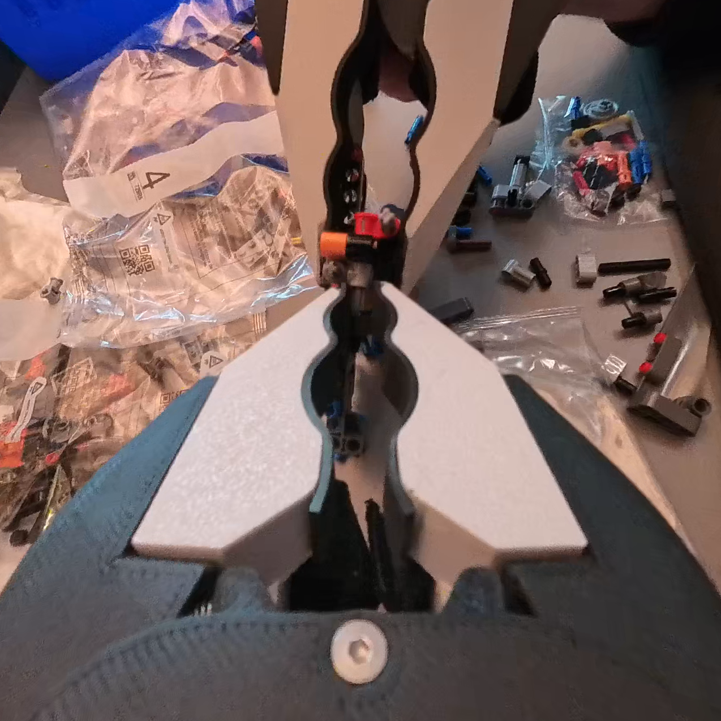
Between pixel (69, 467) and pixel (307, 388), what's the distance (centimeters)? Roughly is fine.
20 cm or so.
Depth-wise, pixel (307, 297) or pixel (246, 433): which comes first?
Pixel (246, 433) is nearer the lens.
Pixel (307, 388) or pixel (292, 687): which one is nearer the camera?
It looks like pixel (292, 687) is nearer.
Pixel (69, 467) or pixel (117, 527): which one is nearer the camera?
Pixel (117, 527) is closer to the camera.
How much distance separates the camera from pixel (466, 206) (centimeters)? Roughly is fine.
Somewhere near 26 cm.
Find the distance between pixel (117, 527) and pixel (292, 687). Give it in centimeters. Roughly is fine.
I'd say 4 cm.
